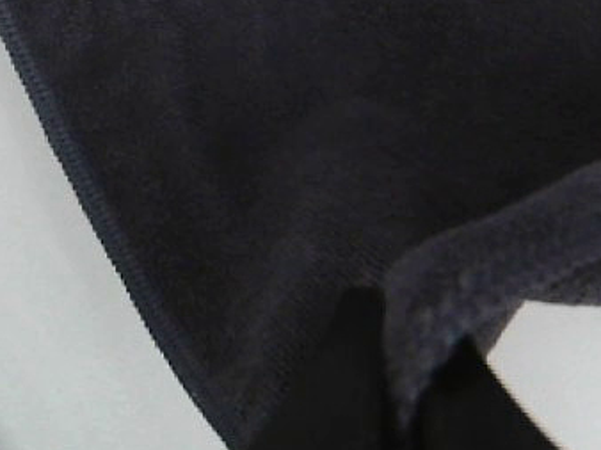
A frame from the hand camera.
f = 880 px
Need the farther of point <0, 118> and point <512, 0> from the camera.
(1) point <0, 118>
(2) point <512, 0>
1

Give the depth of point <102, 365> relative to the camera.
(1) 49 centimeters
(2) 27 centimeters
2

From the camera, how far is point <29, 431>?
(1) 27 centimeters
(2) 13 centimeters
1

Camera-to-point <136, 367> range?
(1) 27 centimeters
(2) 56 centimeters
1

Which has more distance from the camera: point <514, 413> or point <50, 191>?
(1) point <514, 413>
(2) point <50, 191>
2

